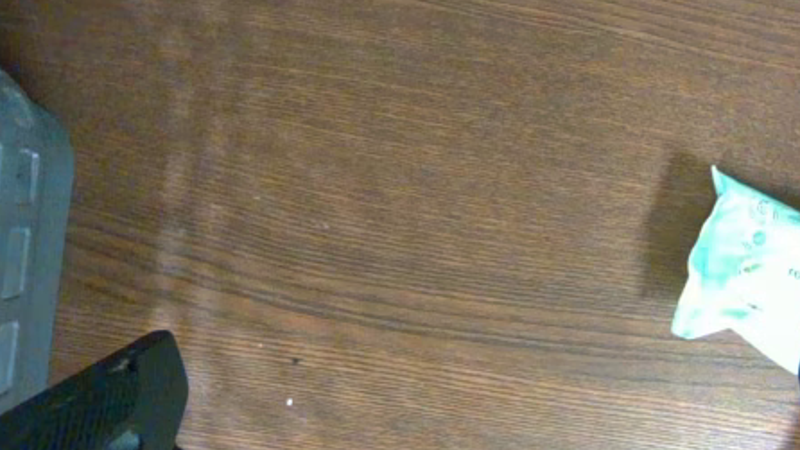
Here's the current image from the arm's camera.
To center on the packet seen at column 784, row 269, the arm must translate right.
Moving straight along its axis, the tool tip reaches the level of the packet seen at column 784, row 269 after 0.145m.
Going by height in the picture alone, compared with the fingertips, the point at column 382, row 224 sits higher.
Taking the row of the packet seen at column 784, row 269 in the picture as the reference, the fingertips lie below it.
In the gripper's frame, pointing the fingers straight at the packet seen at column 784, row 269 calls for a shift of 0.140m right and 0.092m down.
